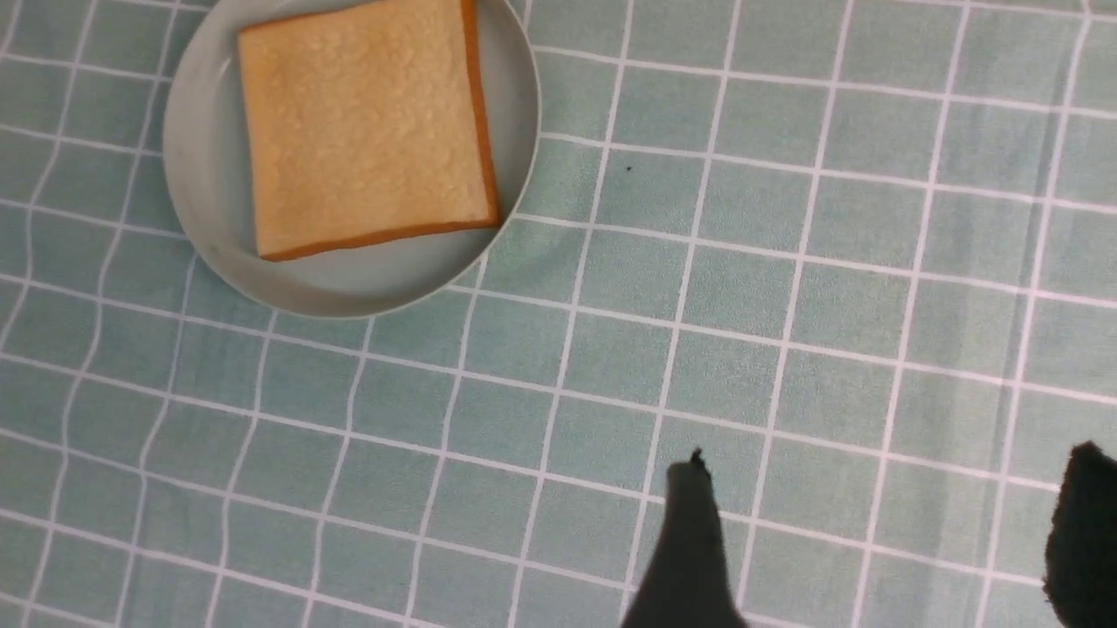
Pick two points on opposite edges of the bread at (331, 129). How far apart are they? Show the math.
True span ≈ 11.2 cm
Endpoints: (249, 139), (483, 112)
Span in the image = √((483 - 249)² + (139 - 112)²) = 236 px
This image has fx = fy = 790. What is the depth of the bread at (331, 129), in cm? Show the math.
Distance = focal length × true span / span in the image = 790 × 11.2 / 236 = 37.5 cm
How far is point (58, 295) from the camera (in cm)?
40.9
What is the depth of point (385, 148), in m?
0.363
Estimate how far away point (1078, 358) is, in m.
0.326
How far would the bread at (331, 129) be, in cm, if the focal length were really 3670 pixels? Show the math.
Distance = focal length × true span / span in the image = 3670 × 11.2 / 236 = 174.2 cm
